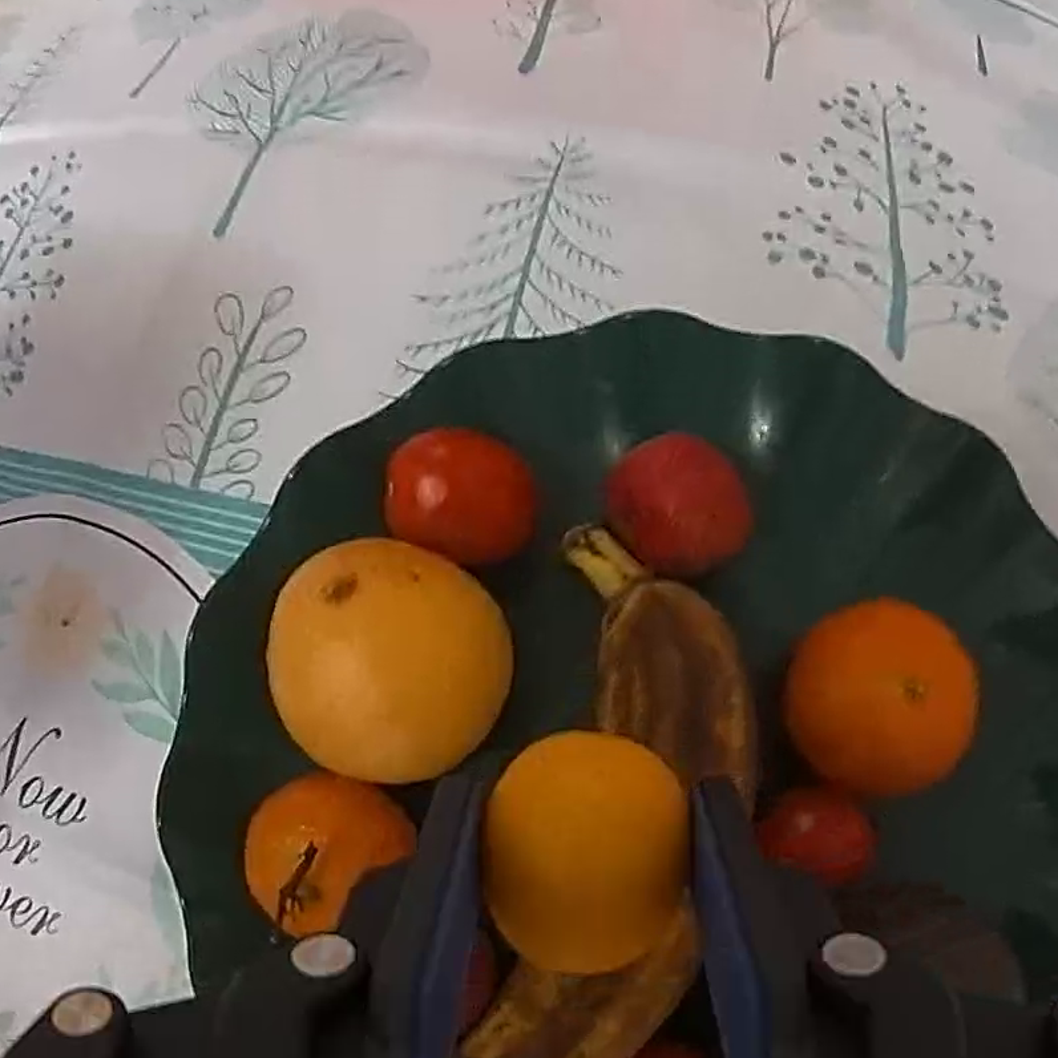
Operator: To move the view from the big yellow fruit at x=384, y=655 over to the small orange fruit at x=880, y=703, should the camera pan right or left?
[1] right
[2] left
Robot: 1
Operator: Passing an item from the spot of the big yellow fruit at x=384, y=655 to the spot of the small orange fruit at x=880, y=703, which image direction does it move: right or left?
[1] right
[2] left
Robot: 1
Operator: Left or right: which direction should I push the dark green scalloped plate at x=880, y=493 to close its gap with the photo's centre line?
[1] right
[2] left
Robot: 2
